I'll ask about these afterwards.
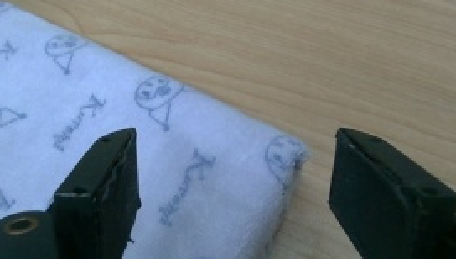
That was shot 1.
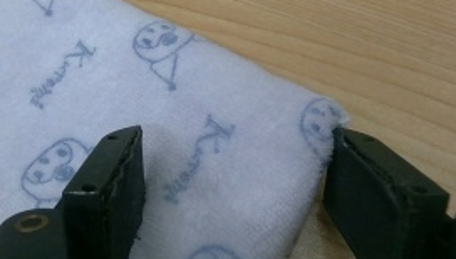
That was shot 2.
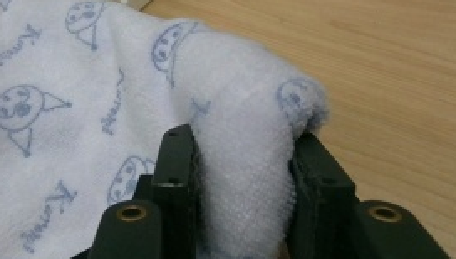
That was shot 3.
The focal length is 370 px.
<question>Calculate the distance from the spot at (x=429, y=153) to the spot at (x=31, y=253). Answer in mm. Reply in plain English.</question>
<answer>Roughly 190 mm in a straight line.</answer>
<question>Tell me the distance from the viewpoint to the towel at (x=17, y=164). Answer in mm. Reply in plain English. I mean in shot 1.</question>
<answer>The depth is 131 mm.</answer>
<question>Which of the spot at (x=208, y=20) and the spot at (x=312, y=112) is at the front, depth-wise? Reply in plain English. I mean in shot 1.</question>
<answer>Closer: the spot at (x=312, y=112)</answer>
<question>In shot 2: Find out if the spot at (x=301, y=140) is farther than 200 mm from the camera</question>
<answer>No</answer>
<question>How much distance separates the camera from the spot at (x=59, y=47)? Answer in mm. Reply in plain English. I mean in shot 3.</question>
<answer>I'd say 146 mm.</answer>
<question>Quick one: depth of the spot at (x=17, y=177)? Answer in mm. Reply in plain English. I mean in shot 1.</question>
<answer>I'd estimate 128 mm.</answer>
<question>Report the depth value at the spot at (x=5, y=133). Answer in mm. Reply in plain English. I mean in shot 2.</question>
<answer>The camera is 104 mm from the spot at (x=5, y=133).</answer>
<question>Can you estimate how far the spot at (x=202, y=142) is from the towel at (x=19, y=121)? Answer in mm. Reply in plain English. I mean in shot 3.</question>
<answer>roughly 75 mm</answer>
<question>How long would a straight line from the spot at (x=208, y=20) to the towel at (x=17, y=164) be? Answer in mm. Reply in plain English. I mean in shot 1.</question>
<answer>~121 mm</answer>
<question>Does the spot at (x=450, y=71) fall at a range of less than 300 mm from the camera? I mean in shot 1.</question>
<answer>Yes</answer>
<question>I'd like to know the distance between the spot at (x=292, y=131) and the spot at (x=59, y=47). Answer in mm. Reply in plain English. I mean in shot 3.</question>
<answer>About 108 mm.</answer>
